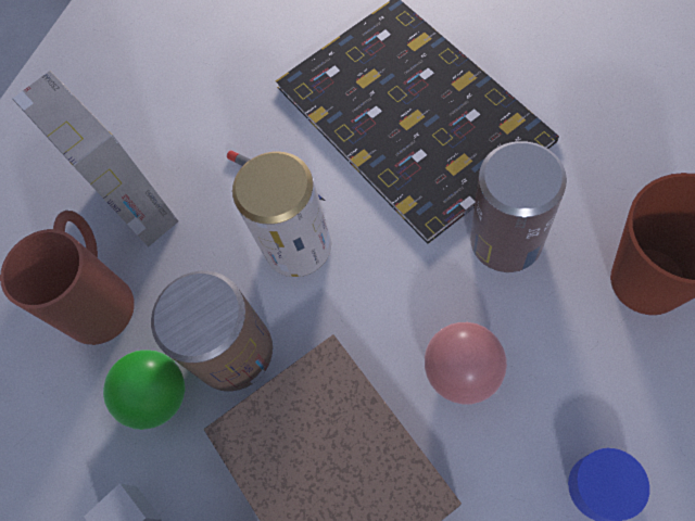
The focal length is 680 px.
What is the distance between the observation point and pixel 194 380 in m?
0.61

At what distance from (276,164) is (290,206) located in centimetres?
4.1

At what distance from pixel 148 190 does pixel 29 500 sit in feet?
0.94

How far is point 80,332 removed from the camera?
598 mm

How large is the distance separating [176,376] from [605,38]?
0.55 meters

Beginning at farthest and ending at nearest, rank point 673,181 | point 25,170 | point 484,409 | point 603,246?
point 25,170, point 603,246, point 484,409, point 673,181

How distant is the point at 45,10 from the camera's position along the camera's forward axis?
5.973 feet

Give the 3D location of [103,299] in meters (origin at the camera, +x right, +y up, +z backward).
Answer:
(-0.211, -0.033, -0.585)

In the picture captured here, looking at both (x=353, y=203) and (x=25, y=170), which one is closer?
(x=353, y=203)

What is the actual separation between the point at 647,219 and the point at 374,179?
9.72 inches

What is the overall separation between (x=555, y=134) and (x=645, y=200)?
14.9 centimetres

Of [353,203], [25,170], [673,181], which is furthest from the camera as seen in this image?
[25,170]

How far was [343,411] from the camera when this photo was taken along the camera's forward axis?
543 mm

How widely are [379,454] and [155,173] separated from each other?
372mm

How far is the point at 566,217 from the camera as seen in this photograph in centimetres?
63.1

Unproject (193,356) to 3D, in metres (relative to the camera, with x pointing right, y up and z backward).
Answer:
(-0.114, -0.071, -0.501)

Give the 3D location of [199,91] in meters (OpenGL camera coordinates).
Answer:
(-0.161, 0.184, -0.735)

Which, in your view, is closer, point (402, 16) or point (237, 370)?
point (237, 370)

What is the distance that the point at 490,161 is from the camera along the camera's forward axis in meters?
0.52

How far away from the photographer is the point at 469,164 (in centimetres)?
65.1

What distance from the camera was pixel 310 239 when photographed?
1.891 ft

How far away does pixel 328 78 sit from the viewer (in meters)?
0.71

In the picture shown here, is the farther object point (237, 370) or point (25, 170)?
point (25, 170)
